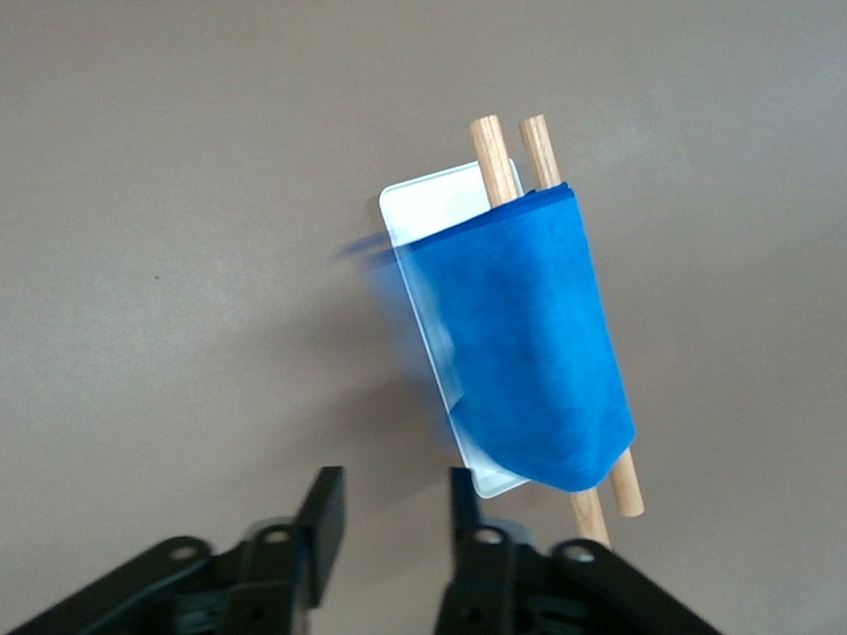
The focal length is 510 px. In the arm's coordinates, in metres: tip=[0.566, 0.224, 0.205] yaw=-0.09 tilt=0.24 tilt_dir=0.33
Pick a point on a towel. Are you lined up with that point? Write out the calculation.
Towel: at (528, 344)
Where the gripper would land: (350, 413)
Gap right in the image ≈ 0.081 m
Gap up in the image ≈ 0.051 m
Image right, in the arm's axes = (cos(yaw), sin(yaw)) = (cos(-0.09), sin(-0.09)) = (0.996, -0.090)
Image up, in the arm's axes = (-sin(yaw), cos(yaw)) = (0.090, 0.996)
Move = gap right × image right + gap up × image up = 0.081 × (0.996, -0.090) + 0.051 × (0.090, 0.996) = (0.085, 0.044) m
Goal = tip + move = (0.566, 0.224) + (0.085, 0.044) = (0.651, 0.268) m
Length of the move = √(0.085² + 0.044²) = 0.096 m
Lined up (within 0.02 m)? 0.096 ≥ 0.02, so no
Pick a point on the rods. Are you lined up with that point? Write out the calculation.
Rods: at (490, 152)
Where the gripper would land: (350, 413)
Gap right in the image ≈ 0.059 m
Gap up in the image ≈ 0.145 m
Image right, in the arm's axes = (cos(yaw), sin(yaw)) = (cos(-0.09), sin(-0.09)) = (0.996, -0.090)
Image up, in the arm's axes = (-sin(yaw), cos(yaw)) = (0.090, 0.996)
Move = gap right × image right + gap up × image up = 0.059 × (0.996, -0.090) + 0.145 × (0.090, 0.996) = (0.072, 0.139) m
Goal = tip + move = (0.566, 0.224) + (0.072, 0.139) = (0.638, 0.363) m
Length of the move = √(0.072² + 0.139²) = 0.157 m
Lined up (within 0.02 m)? 0.157 ≥ 0.02, so no
